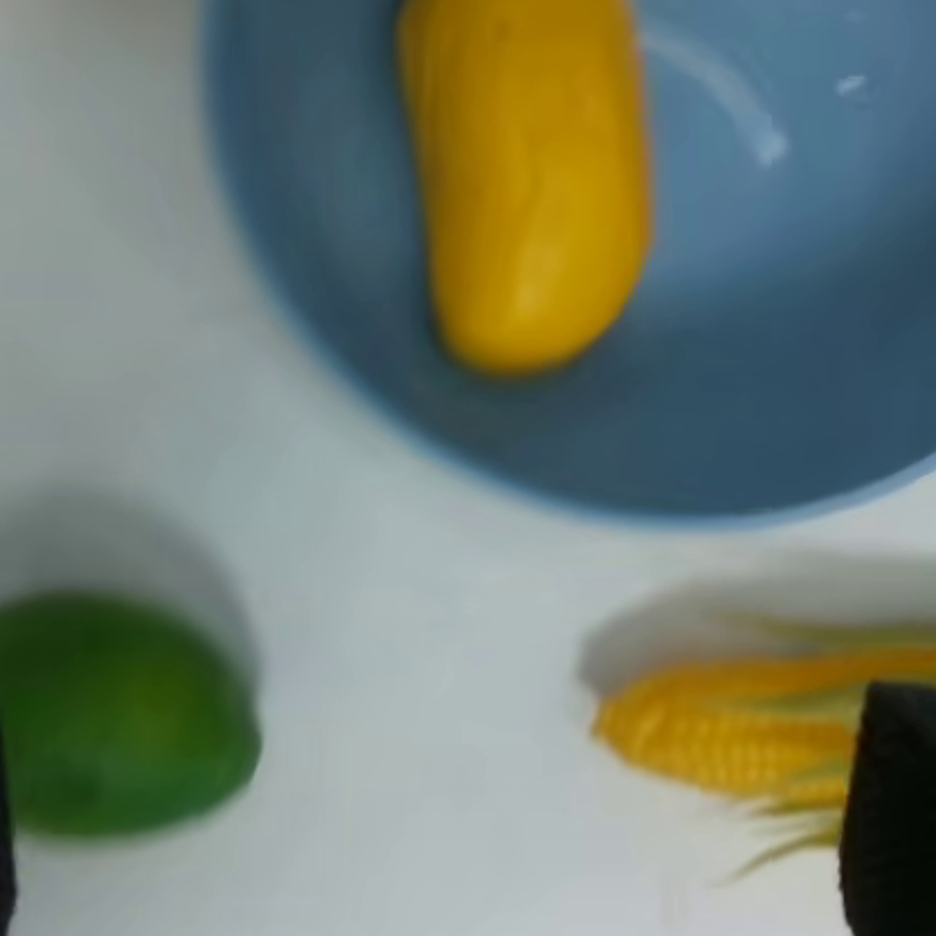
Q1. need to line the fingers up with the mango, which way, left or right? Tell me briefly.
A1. Right.

